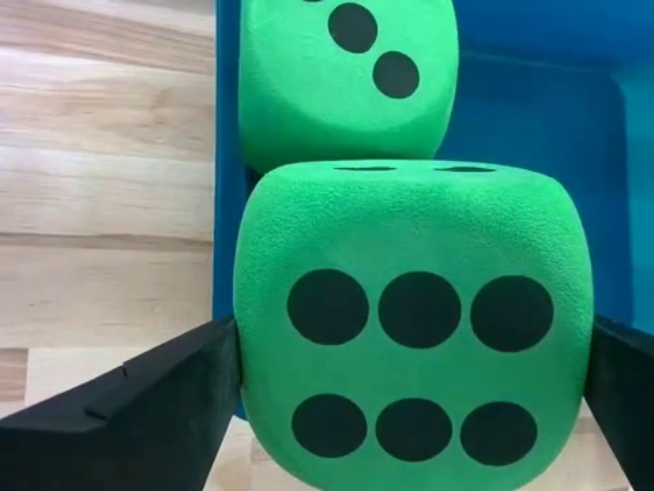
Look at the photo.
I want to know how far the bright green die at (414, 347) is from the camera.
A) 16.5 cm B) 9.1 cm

B)

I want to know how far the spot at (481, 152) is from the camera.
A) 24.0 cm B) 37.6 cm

A)

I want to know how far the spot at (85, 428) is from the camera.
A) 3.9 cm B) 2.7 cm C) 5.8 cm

C)

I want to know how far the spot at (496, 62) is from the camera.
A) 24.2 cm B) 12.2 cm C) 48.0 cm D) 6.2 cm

A)

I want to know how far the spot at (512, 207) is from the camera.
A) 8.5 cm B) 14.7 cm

A)

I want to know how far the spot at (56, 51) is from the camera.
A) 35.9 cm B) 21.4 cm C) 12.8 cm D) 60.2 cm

B)

